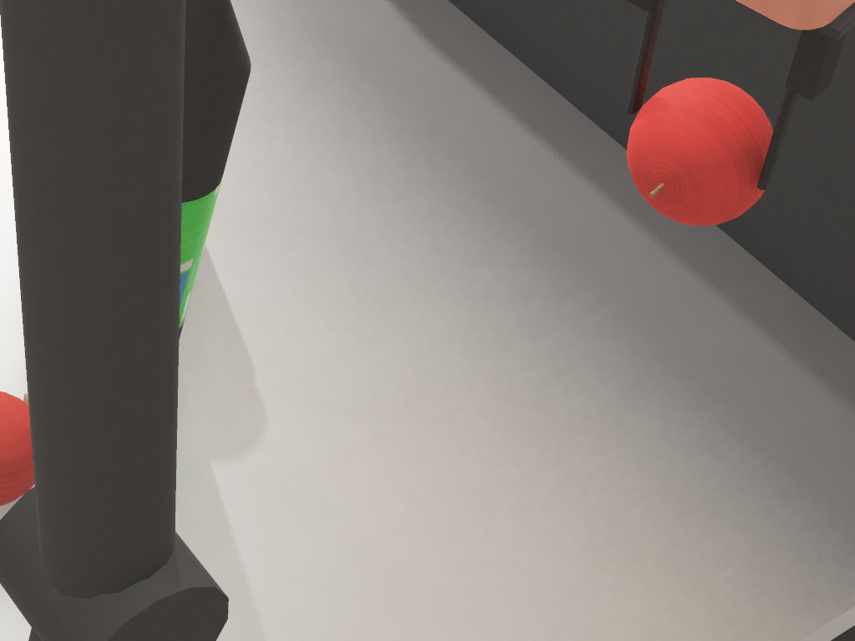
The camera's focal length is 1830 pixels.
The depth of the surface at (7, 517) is 81 cm.
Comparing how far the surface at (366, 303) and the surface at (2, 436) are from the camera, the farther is the surface at (366, 303).
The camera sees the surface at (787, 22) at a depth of 80 cm.
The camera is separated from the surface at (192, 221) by 110 cm.
